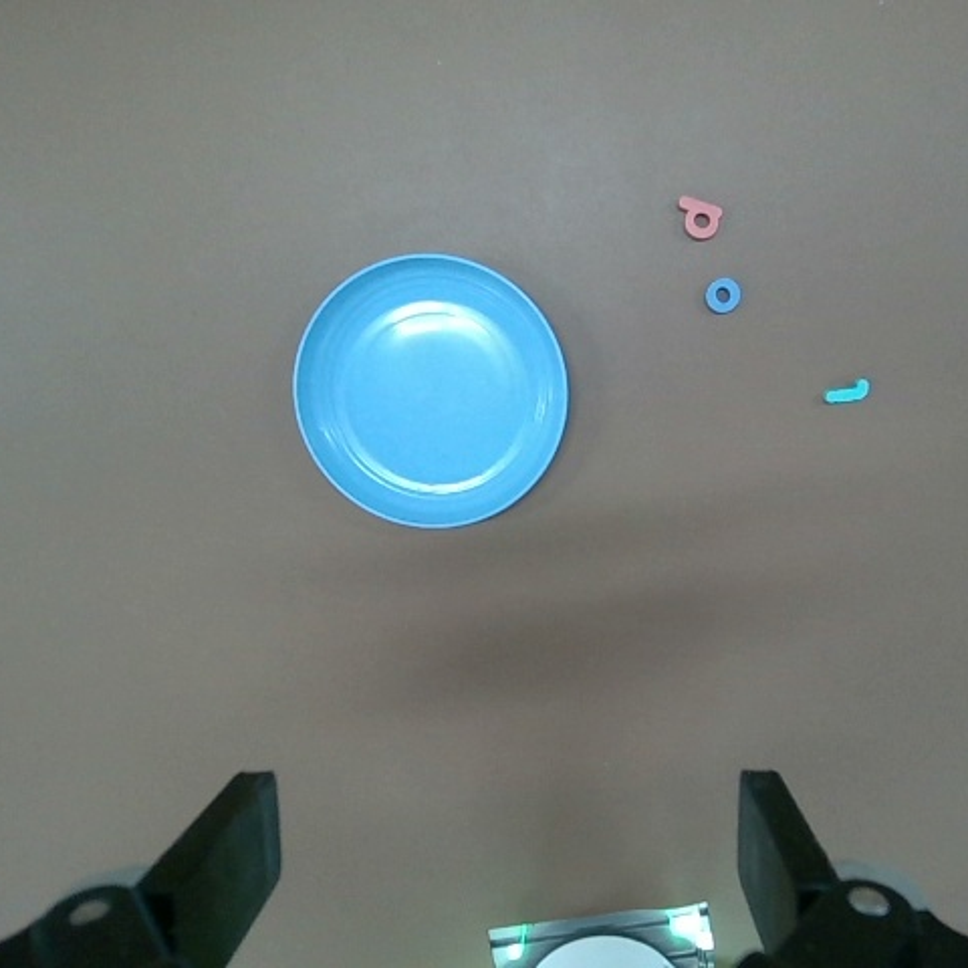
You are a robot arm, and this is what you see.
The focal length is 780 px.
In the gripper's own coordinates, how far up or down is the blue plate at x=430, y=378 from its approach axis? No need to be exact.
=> up 11 centimeters
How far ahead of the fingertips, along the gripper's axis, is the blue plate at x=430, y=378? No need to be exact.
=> 43 centimeters
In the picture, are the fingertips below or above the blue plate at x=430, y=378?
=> below
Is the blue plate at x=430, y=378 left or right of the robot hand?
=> left
